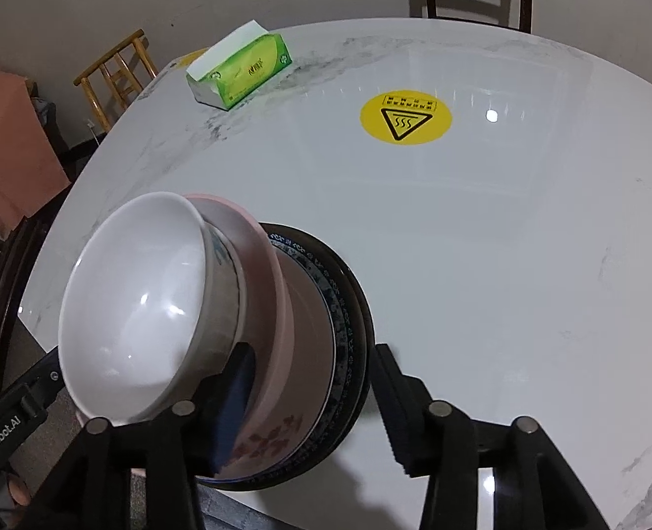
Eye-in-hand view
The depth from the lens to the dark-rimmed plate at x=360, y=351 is 17.6 centimetres.
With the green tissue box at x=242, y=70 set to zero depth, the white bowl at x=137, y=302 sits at -18.1 centimetres.
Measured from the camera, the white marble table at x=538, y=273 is 18.9 centimetres away.
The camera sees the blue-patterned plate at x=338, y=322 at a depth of 19.0 centimetres.
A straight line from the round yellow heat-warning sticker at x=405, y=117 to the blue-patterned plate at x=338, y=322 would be 22.7 centimetres long.
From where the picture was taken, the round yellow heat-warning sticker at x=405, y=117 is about 28.5 centimetres away.
